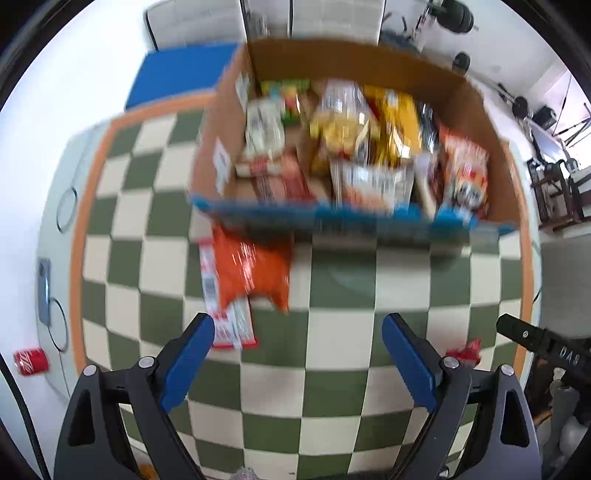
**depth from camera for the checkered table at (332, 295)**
I'd say 24.6 cm.

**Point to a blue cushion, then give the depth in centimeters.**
(177, 74), 52.1 cm

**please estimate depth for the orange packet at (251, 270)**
Its depth is about 22.3 cm.

